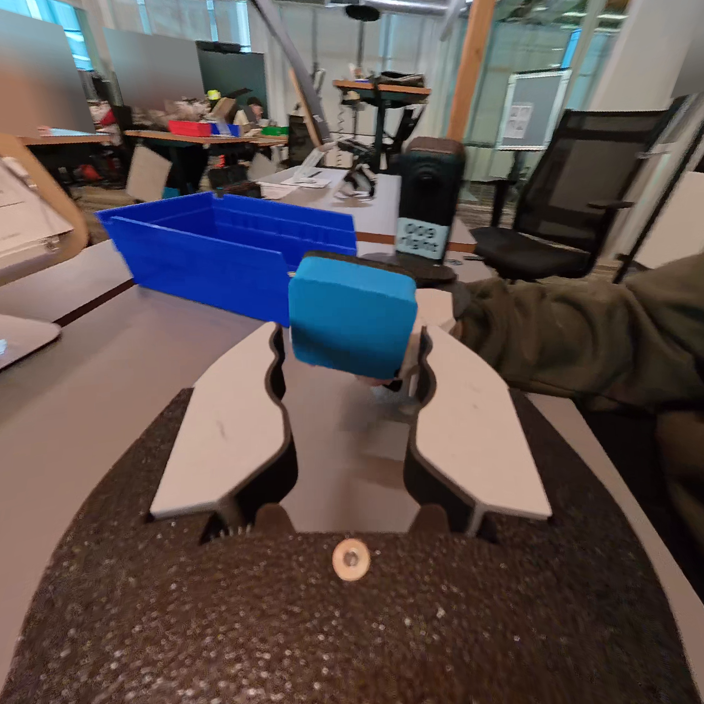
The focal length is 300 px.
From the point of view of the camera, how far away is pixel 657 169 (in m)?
2.733

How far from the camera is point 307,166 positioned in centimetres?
119.1

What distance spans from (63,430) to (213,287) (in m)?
0.216

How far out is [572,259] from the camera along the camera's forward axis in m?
1.336

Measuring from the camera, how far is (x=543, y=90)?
145.1cm

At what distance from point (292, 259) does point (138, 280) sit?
23.9cm

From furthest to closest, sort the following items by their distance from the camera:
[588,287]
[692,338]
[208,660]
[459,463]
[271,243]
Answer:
[271,243] > [588,287] > [692,338] > [459,463] > [208,660]

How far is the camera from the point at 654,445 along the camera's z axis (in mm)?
298

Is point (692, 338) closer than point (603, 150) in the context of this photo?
Yes

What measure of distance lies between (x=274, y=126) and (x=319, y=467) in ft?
20.348

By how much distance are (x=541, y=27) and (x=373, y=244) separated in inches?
285.35

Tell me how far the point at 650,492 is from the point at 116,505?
375 millimetres

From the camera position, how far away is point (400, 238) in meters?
0.253

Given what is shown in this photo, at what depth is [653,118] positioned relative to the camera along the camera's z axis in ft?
3.931

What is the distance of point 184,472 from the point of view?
66mm

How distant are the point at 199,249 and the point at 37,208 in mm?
142

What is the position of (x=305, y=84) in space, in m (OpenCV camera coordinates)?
(-0.162, -0.935, 1.058)

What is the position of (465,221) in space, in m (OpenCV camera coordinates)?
(1.537, -1.763, 4.090)

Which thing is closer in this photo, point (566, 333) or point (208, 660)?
point (208, 660)

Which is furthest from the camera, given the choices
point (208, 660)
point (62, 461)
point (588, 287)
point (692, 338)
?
point (588, 287)

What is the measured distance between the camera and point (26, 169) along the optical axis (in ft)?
0.998

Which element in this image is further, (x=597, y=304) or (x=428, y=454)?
(x=597, y=304)

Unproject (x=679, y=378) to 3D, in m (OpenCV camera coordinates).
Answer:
(0.321, 0.026, 0.296)
